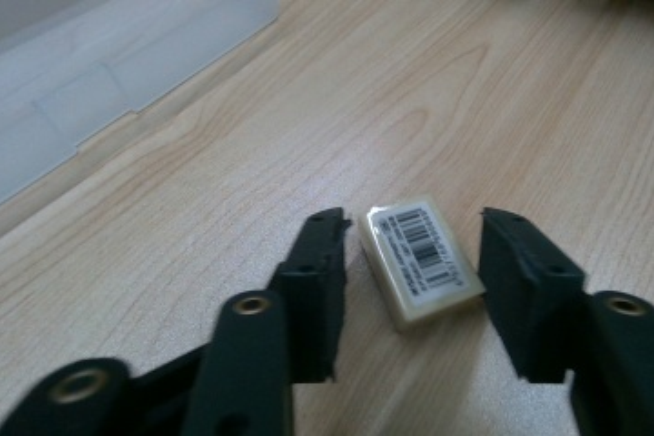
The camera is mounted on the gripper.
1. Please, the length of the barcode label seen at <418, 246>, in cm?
2.7
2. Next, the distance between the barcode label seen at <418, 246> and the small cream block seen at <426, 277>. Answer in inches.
0.3
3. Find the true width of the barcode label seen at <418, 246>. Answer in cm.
1.5
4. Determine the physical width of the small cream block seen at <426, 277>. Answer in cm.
2.4
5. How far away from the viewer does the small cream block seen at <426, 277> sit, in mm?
103
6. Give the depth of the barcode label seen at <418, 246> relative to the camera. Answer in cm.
10.7
